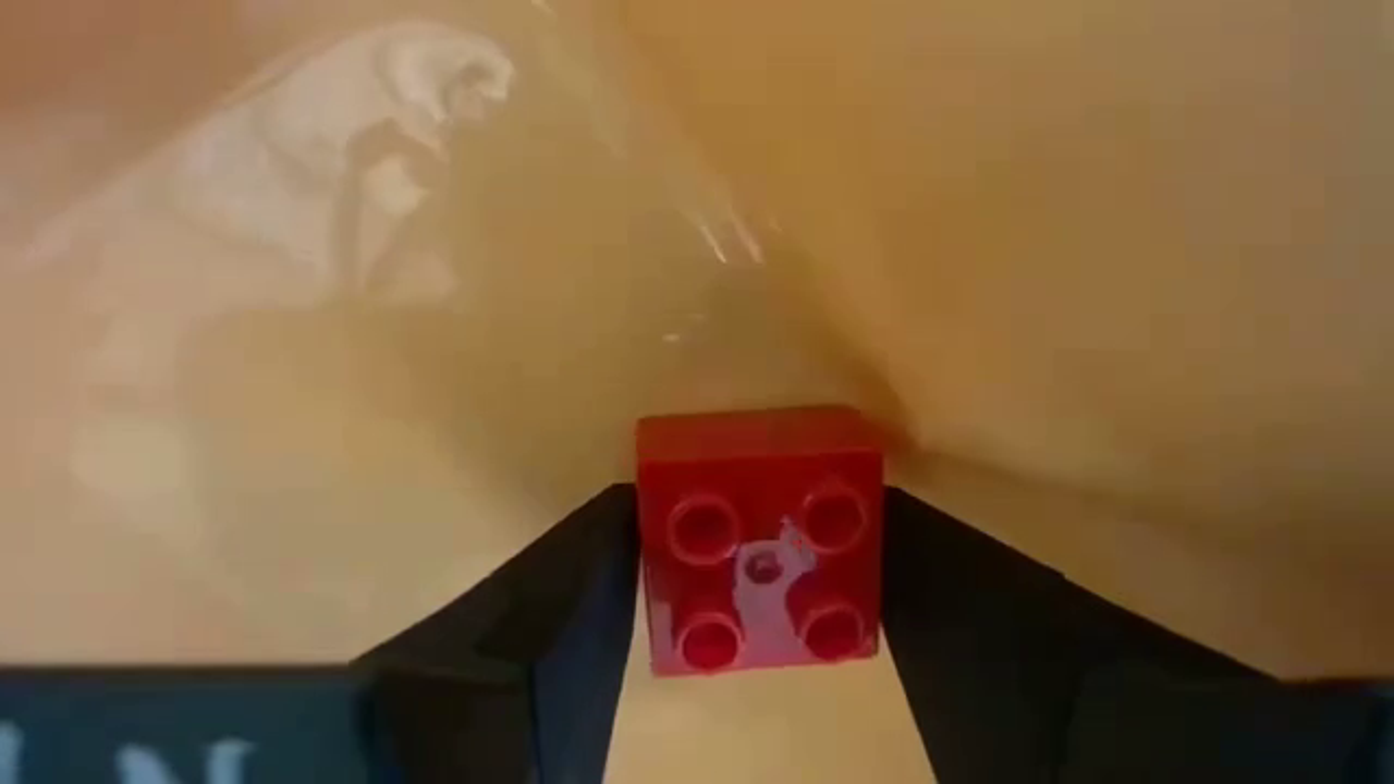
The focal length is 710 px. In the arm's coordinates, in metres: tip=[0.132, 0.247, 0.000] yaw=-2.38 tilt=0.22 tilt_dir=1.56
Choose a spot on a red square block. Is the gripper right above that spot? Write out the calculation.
Red square block: at (761, 541)
Spot straight below the gripper: (760, 511)
Gap right in the image ≈ 0.002 m
Gap up in the image ≈ 0.008 m, after correcting for the viewing angle (in raw pixels, the point is below the landing spot)
Image right, in the arm's axes = (cos(yaw), sin(yaw)) = (cos(-2.38), sin(-2.38)) = (-0.724, -0.690)
Image up, in the arm's axes = (-sin(yaw), cos(yaw)) = (0.690, -0.724)
Move = gap right · image right + gap up · image up = 0.002 · (-0.724, -0.690) + 0.008 · (0.690, -0.724) = (0.004, -0.007) m
Goal = tip + move = (0.132, 0.247) + (0.004, -0.007) = (0.136, 0.240) m
Length of the move = √(0.004² + (-0.007)²) = 0.008 m
Lined up (within 0.02 m)? 0.008 < 0.02, so yes
